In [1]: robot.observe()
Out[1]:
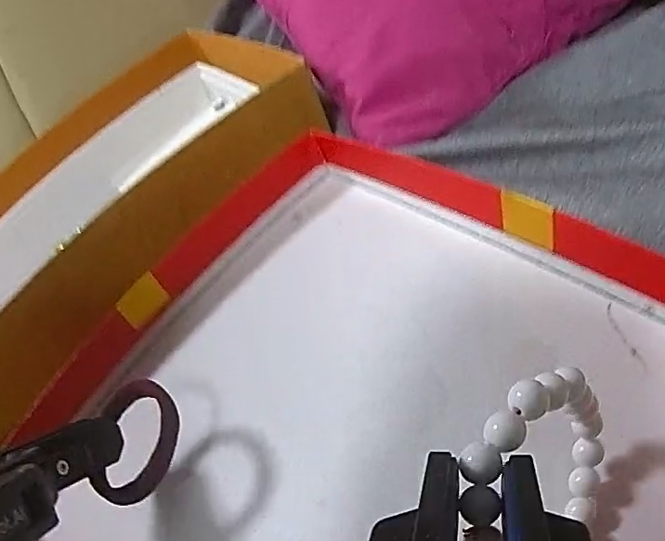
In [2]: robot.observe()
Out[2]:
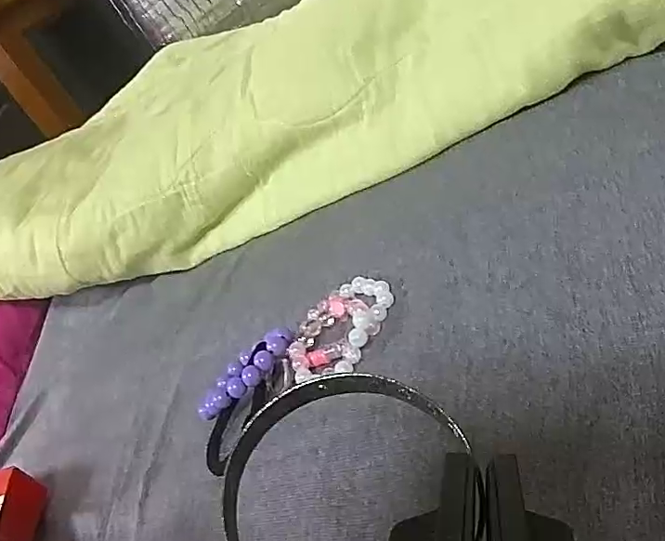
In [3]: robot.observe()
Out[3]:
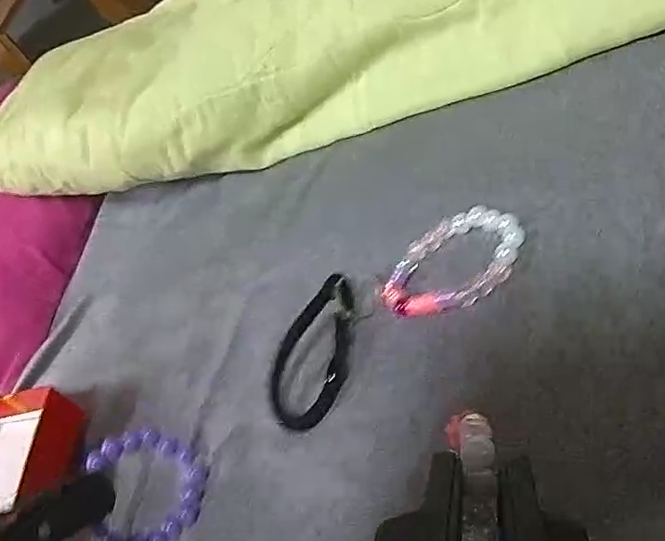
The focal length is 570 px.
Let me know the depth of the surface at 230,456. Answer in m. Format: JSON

{"answer_m": 0.230}

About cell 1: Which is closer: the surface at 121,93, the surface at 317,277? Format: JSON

{"answer": "surface at 317,277"}

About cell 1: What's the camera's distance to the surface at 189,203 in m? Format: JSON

{"answer_m": 0.314}

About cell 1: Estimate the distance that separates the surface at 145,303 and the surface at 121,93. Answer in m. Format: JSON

{"answer_m": 0.241}

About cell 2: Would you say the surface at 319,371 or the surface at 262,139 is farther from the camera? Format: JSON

{"answer": "surface at 262,139"}

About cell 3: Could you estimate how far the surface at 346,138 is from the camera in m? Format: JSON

{"answer_m": 0.352}

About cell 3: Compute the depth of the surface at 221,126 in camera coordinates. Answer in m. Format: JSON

{"answer_m": 0.380}

